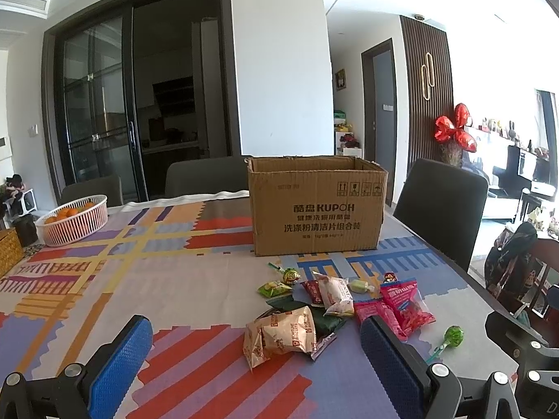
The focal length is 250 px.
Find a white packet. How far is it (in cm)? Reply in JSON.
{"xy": [337, 291], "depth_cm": 28.0}
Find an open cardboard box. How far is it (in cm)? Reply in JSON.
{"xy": [317, 208], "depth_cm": 39.8}
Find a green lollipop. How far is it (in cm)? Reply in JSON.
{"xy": [451, 335], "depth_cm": 21.4}
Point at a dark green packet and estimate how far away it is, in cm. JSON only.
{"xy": [320, 319], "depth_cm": 26.3}
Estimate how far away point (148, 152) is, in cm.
330.6
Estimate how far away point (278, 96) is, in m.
1.35
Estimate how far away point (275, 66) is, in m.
1.26
